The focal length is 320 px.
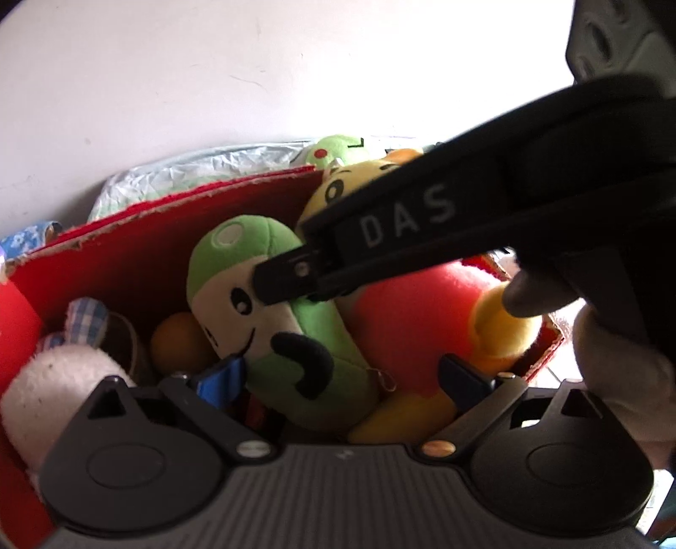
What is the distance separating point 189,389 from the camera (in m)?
0.08

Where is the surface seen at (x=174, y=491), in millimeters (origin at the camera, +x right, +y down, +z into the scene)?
(-32, 38, 41)

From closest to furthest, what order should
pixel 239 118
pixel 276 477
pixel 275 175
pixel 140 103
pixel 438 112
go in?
pixel 276 477, pixel 275 175, pixel 140 103, pixel 239 118, pixel 438 112

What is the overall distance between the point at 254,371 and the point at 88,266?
13.4cm

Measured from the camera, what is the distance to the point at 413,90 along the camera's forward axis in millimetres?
540

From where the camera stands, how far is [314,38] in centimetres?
39.6

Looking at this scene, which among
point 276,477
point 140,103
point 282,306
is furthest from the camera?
point 140,103

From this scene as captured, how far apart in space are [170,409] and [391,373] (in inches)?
4.17

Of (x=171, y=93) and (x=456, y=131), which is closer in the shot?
(x=171, y=93)

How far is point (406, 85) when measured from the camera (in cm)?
52.6

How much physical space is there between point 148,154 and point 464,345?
1.754 ft

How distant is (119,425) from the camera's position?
5.6 cm

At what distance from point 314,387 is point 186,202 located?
13.2 centimetres

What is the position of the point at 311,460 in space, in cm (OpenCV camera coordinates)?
(-0.8, 3.6, 5.6)

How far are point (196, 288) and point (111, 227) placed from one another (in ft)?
0.24

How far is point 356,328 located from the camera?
165 millimetres

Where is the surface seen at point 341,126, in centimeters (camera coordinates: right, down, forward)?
(-1.3, -29.3, 54.4)

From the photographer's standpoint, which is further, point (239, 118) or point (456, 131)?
point (456, 131)

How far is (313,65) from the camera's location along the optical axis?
0.43m

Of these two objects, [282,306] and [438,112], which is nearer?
[282,306]

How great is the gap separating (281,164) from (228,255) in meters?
0.37

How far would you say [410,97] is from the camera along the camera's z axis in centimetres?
55.0

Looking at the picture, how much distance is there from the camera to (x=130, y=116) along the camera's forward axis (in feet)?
1.17
